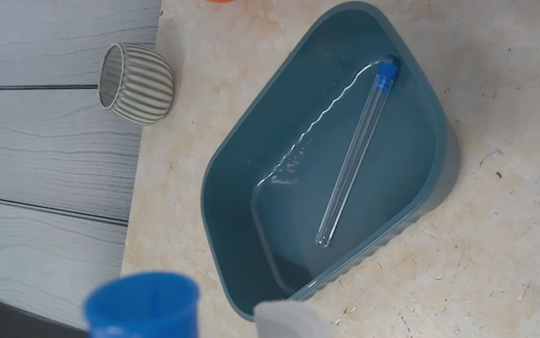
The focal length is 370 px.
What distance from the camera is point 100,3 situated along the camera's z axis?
612mm

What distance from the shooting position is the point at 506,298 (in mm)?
222

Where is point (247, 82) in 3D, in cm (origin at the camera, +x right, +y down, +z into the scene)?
(-2.1, -9.1, 45.8)

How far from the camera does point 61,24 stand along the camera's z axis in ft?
1.94

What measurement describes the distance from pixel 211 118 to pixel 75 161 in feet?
0.85

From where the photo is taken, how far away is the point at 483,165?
248 millimetres

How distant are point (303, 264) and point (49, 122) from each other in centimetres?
45.0

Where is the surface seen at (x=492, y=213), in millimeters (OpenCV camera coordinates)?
(157, 29, 238)

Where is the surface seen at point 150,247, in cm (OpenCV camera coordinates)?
(-18.0, 11.7, 59.3)

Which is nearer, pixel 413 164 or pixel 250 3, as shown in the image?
pixel 413 164

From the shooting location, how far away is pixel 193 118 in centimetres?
53.6

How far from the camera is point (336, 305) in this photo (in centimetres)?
32.6

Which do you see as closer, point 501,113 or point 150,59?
point 501,113

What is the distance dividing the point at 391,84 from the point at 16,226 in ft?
1.91

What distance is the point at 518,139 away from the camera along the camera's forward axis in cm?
23.3

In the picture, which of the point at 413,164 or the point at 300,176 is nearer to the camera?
the point at 413,164

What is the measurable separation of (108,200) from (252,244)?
37.4 cm

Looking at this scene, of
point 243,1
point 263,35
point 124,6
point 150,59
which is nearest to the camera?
point 263,35

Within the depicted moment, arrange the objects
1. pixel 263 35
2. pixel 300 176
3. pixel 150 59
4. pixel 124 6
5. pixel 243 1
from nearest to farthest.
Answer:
pixel 300 176 → pixel 263 35 → pixel 243 1 → pixel 150 59 → pixel 124 6

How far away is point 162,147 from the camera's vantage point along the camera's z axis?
0.59 m

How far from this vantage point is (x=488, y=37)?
0.26 m

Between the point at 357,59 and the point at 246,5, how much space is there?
0.21 m

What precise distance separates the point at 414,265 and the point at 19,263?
23.89 inches
